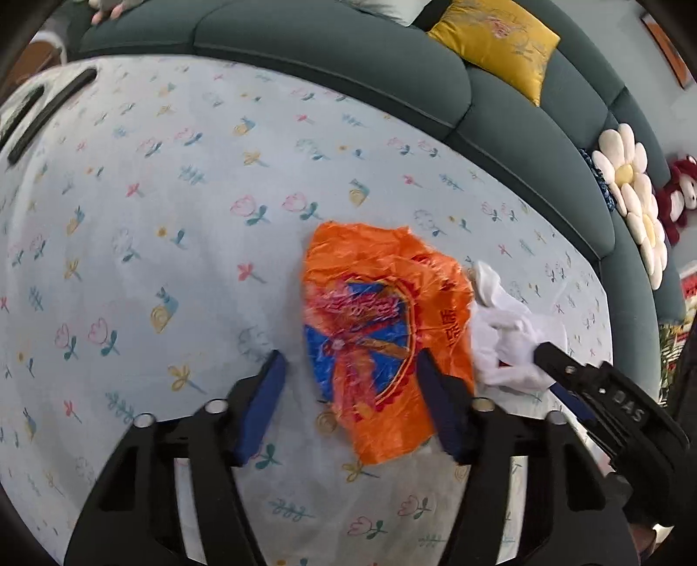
### Roughly how far is the point at x=372, y=52 from the point at x=212, y=429 in the actual scene (cm)? A rough figure will do.
about 65 cm

### Which is closer: the point at x=399, y=446, the point at x=212, y=429?
the point at x=212, y=429

### depth of the point at x=226, y=72
Give it in cm. A rough figure will do.
about 17 cm

### How much distance separates the camera from the point at x=146, y=135 (cm)? A rough figure will do.
about 13 cm

